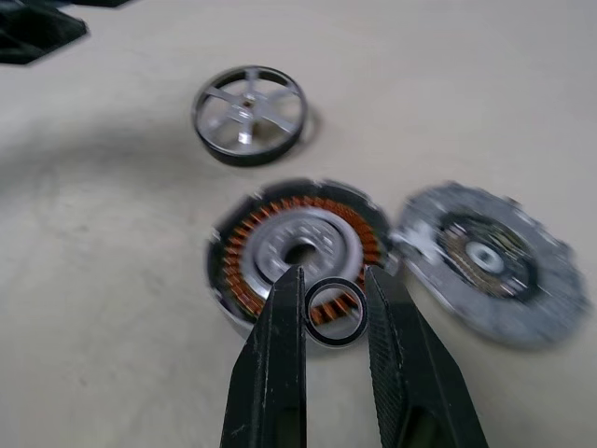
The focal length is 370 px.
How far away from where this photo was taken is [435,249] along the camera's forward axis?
156 mm

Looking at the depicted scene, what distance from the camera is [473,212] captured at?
0.18 metres

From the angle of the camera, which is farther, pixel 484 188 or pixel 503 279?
pixel 484 188

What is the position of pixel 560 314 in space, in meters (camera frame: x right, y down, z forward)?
(0.106, 0.036, 0.144)

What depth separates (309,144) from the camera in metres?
0.25

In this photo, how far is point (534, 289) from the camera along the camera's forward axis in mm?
152

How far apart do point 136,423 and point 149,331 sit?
0.04 meters

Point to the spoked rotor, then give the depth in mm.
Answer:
(248, 113), 239 mm

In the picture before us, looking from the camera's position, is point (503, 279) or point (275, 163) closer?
point (503, 279)

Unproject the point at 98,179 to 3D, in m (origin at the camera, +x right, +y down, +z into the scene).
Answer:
(-0.134, -0.030, 0.252)

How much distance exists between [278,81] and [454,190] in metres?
0.14

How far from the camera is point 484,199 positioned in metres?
0.18

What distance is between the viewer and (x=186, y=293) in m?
0.19

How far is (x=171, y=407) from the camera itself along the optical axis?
5.80 inches

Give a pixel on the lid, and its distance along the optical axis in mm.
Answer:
(491, 261), 160 mm

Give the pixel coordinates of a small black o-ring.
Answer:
[334,311]

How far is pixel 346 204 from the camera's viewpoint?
7.19 inches

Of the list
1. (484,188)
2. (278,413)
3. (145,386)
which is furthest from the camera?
(484,188)

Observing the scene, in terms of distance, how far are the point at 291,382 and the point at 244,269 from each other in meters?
0.11

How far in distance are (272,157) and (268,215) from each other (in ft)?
0.22
